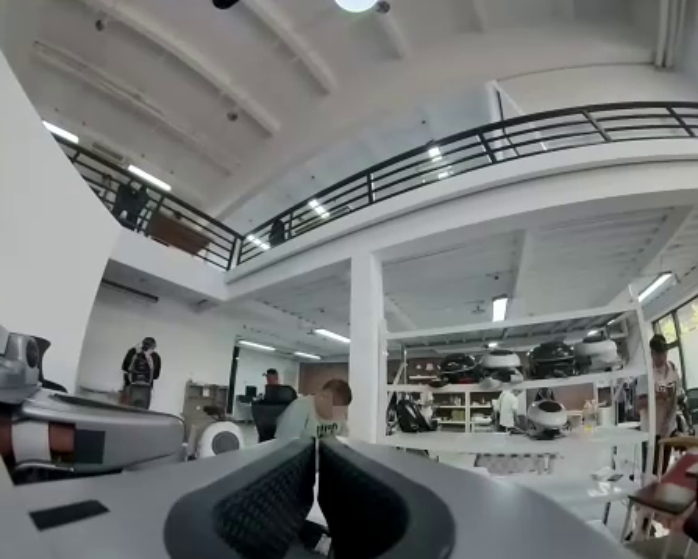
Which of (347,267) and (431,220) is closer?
(431,220)

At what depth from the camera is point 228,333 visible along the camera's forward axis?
440.3 centimetres

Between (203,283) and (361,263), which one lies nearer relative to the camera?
(361,263)

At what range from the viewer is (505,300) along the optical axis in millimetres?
2686

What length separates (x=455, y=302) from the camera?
3735mm

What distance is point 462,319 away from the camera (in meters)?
4.211

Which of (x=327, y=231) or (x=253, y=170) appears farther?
(x=253, y=170)

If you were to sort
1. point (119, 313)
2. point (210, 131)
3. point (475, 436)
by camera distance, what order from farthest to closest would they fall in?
1. point (210, 131)
2. point (119, 313)
3. point (475, 436)

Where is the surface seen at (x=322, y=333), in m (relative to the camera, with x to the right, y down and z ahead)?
(-0.484, 0.993, 4.265)

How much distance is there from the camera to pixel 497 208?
171.1 cm

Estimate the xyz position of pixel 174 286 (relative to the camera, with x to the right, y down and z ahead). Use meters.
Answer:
(-2.466, 0.024, 2.837)

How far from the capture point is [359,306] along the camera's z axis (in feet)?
6.609

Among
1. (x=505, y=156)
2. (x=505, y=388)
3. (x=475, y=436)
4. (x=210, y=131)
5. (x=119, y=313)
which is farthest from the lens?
(x=210, y=131)

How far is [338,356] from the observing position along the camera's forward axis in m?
5.292

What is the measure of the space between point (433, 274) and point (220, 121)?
14.843 ft

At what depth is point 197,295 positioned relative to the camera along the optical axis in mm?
3118

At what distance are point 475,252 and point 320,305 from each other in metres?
2.538

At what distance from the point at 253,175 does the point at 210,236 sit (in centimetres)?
151.5

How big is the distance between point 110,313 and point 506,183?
5.223m

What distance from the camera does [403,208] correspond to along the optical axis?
6.744 ft

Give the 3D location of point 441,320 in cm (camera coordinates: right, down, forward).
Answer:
(176.0, 74.7, 436.3)

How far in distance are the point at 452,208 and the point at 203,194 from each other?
18.712ft

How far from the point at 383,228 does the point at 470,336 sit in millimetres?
1206
